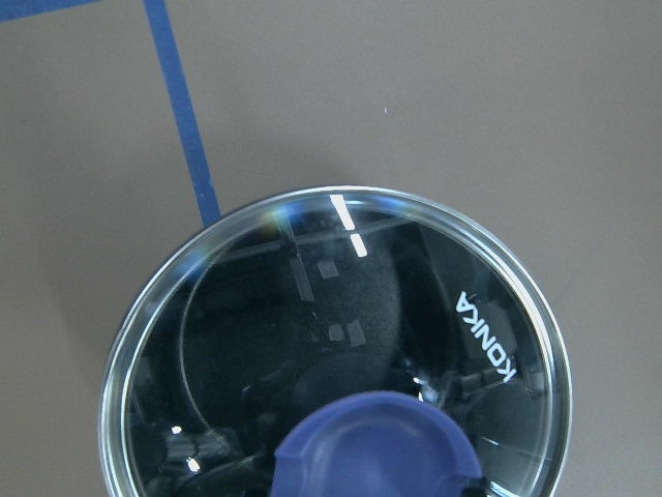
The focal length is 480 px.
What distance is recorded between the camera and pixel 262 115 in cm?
24.7

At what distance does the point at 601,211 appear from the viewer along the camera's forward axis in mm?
273

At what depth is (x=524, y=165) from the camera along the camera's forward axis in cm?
26.6

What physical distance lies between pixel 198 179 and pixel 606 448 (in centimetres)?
28.6

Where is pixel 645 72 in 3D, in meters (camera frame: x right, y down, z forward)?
(0.177, -0.100, 0.268)

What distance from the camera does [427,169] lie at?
0.851 feet

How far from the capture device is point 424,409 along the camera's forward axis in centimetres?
14.8

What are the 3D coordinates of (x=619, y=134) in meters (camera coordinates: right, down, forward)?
(0.162, -0.066, 0.270)

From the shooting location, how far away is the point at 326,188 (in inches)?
8.11

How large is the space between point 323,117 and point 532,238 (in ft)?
0.441

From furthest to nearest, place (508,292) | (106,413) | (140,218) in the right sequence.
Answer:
1. (140,218)
2. (508,292)
3. (106,413)

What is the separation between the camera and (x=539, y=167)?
0.267m

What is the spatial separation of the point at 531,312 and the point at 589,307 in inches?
3.36

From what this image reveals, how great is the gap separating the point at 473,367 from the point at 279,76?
0.174m

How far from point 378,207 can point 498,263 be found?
0.198 ft

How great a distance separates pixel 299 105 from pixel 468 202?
0.344 ft

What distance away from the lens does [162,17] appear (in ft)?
0.776

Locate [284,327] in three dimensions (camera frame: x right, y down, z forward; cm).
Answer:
(-2.3, 3.8, 23.5)

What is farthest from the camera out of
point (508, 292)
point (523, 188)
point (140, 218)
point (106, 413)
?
point (523, 188)

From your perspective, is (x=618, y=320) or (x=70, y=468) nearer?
(x=70, y=468)

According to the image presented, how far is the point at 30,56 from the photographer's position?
0.760ft

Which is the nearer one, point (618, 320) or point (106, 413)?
point (106, 413)
